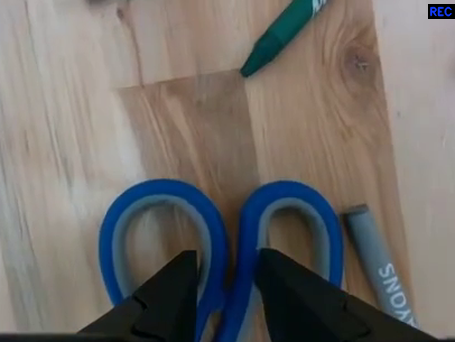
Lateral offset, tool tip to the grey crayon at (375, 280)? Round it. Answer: right 0.04 m
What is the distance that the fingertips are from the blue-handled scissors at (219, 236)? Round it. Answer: 0.01 m
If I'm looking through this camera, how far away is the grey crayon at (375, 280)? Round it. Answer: 0.11 m
